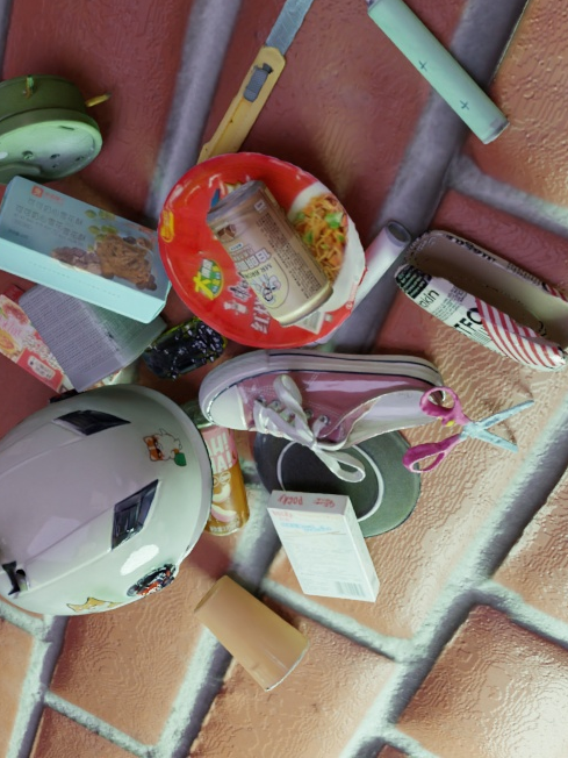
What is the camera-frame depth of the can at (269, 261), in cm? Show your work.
Edges: (228, 193), (310, 314)
Real size across the line of sight ~ 12.2 cm
Size in pixels = sqrt((310 - 228)**2 + (314 - 193)**2) = 146 px
Focal length ~ 1070 px
Depth = focal length * real size / size in pixels = 1070 * 12.2 / 146 = 89.4 cm
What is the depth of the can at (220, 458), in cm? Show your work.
Edges: (193, 399), (222, 536)
Real size across the line of sight ~ 14.9 cm
Size in pixels = sqrt((222 - 193)**2 + (536 - 399)**2) = 140 px
Depth = focal length * real size / size in pixels = 1070 * 14.9 / 140 = 113.9 cm
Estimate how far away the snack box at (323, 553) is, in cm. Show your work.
Edges: (273, 491), (373, 602)
Real size across the line of sight ~ 15.8 cm
Size in pixels = sqrt((373 - 273)**2 + (602 - 491)**2) = 149 px
Depth = focal length * real size / size in pixels = 1070 * 15.8 / 149 = 113.5 cm
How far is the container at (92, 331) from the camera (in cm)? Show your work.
Edges: (36, 285), (99, 383)
Real size across the line of sight ~ 11.8 cm
Size in pixels = sqrt((99 - 36)**2 + (383 - 285)**2) = 117 px
Depth = focal length * real size / size in pixels = 1070 * 11.8 / 117 = 107.9 cm
